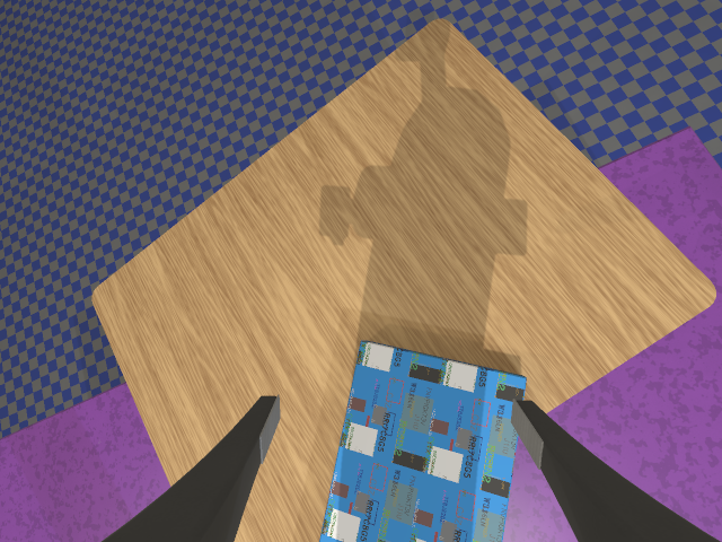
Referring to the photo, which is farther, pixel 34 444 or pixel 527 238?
pixel 34 444

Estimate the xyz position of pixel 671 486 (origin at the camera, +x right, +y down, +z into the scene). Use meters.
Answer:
(0.194, 0.134, 0.243)

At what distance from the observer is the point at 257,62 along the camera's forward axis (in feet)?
4.08

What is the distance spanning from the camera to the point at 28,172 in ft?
4.62

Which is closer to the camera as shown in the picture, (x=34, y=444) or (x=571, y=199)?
(x=571, y=199)

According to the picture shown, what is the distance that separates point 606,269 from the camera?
273 millimetres

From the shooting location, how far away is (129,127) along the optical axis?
52.30 inches

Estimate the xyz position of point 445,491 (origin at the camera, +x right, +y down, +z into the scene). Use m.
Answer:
(0.055, 0.143, 0.252)

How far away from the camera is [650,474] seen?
24.6 centimetres

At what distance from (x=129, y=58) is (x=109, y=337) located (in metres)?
1.44

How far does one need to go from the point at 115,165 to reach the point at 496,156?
1400mm

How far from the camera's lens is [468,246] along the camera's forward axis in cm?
29.9

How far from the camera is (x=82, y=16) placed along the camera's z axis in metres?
1.49

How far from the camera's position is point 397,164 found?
0.33m

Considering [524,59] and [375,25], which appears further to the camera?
[375,25]

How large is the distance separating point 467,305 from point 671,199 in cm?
15.8

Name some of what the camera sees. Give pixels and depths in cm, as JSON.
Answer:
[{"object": "box", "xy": [423, 451], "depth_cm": 26.0}]

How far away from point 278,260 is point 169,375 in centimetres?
14.0
